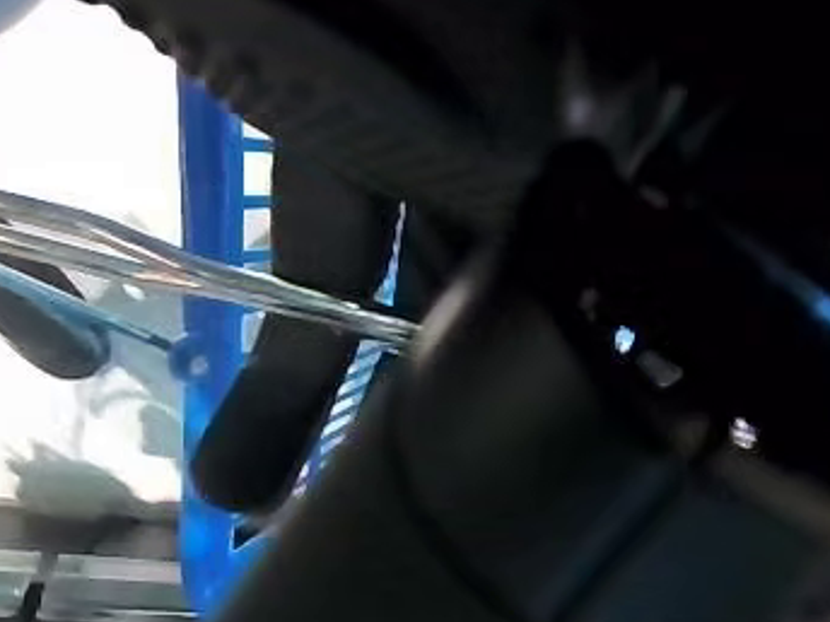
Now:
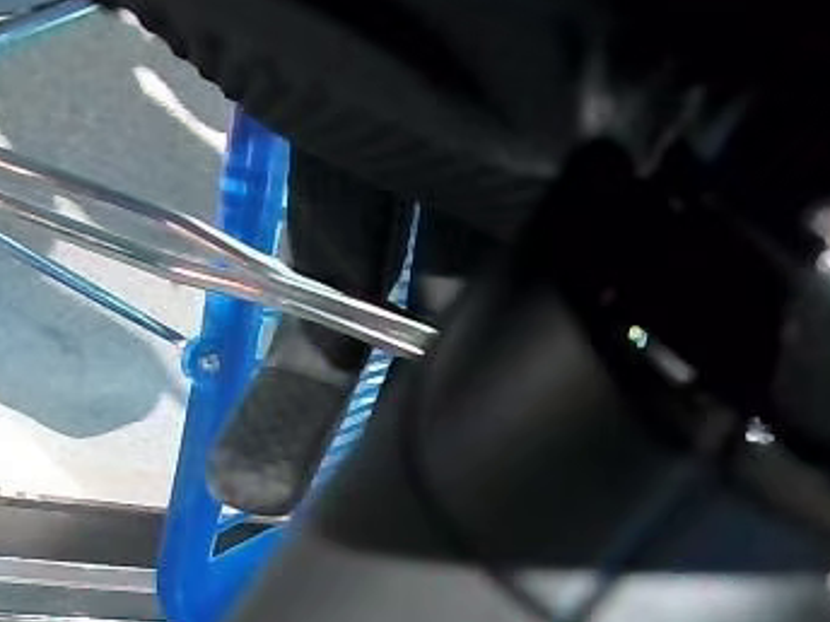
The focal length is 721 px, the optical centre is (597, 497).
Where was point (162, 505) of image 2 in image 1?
hidden
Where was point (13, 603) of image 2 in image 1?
[138, 598]
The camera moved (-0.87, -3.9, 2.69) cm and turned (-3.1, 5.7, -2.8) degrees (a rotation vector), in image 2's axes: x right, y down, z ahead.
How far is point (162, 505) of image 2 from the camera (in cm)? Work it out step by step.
Match in image 1: hidden, so can't triangulate
Depth by eye ≈ 54.4 cm
